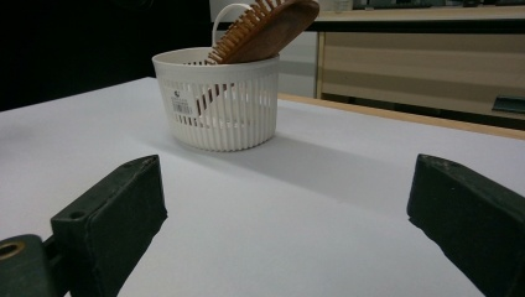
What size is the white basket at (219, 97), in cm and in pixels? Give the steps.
Actual size ≈ 13.2 cm
Opposite edges: (164, 99), (276, 99)
Size in pixels = 276 - 164 = 112 px
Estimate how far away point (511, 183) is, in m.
0.242
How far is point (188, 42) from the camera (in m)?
1.539
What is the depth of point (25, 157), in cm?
32.3
